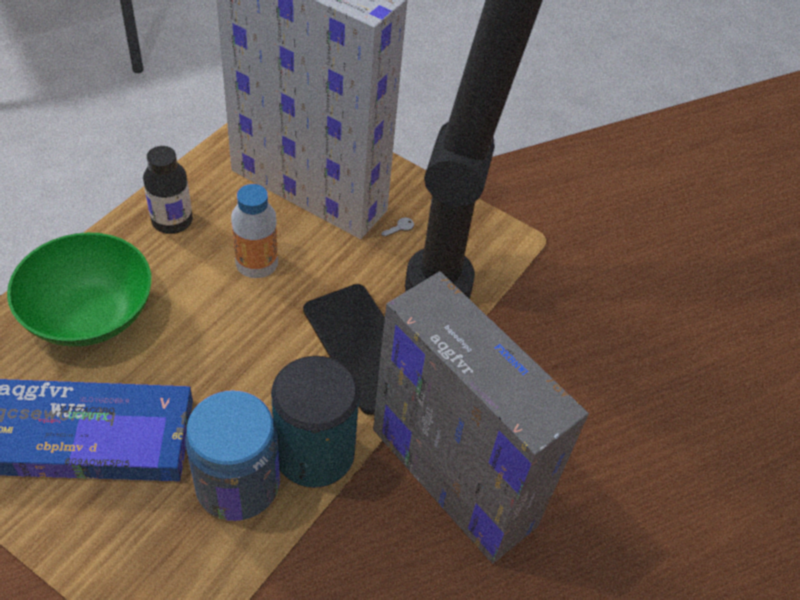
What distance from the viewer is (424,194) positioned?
3.559ft

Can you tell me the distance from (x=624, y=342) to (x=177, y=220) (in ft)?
1.61

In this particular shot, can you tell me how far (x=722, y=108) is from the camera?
1.23 m

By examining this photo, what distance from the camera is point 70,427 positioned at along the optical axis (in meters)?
0.83

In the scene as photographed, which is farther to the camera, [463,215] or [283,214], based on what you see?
[283,214]

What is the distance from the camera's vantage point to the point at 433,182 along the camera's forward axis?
83.8 cm

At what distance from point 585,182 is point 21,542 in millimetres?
724

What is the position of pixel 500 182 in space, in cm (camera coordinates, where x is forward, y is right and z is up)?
(111.0, 11.9, 14.0)

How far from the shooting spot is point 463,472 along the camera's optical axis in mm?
769

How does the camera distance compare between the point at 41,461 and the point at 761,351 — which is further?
the point at 761,351

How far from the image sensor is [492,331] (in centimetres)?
72.3

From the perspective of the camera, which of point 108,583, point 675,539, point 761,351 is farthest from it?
point 761,351

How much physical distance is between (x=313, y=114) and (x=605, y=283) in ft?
1.20

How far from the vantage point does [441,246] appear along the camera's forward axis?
2.996ft

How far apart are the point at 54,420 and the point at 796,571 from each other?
0.68 m

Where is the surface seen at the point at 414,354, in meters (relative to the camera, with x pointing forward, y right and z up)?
(0.736, 0.011, -0.043)

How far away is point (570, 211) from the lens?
42.89 inches
